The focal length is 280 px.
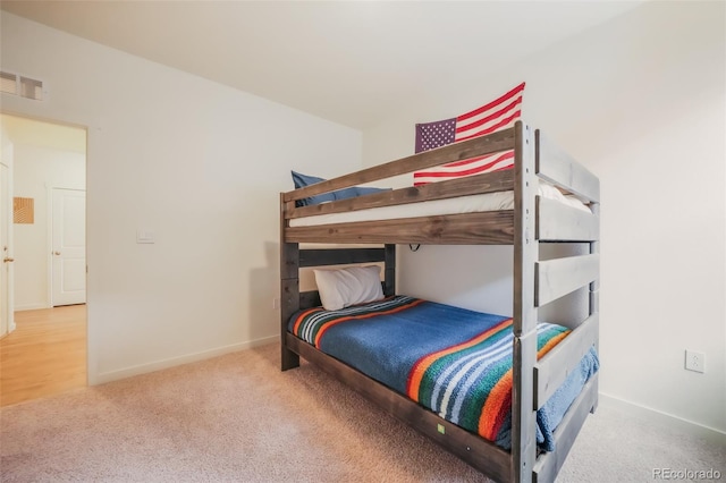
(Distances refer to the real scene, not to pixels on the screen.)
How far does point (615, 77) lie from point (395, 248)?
2.06m

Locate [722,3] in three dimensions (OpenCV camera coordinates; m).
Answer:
(1.80, -1.19, 1.42)

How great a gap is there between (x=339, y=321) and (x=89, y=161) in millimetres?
2062

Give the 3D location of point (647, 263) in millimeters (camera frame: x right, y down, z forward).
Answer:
(1632, 127, 1626)

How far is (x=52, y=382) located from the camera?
2025 mm

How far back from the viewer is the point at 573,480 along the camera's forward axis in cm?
120

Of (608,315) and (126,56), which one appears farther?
(126,56)

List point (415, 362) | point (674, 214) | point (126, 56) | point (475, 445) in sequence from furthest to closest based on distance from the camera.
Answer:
point (126, 56)
point (674, 214)
point (415, 362)
point (475, 445)

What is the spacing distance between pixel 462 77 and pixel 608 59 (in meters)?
0.96

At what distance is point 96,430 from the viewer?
4.97 feet

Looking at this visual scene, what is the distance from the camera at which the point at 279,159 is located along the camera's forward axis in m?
2.84

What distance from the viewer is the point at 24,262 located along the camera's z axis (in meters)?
4.13

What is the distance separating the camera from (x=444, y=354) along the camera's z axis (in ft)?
4.43

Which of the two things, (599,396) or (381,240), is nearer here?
(381,240)

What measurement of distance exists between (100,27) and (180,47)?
44 centimetres

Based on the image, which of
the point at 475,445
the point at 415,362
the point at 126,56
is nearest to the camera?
the point at 475,445

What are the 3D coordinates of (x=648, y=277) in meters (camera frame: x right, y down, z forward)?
(1.64, 0.20, 1.62)

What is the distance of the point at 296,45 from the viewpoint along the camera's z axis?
79.3 inches

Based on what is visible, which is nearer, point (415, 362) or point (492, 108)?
point (415, 362)

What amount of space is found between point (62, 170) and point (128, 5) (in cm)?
439

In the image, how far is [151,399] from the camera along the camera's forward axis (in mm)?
1808

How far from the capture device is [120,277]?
6.83 feet

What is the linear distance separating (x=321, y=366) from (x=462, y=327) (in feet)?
3.07
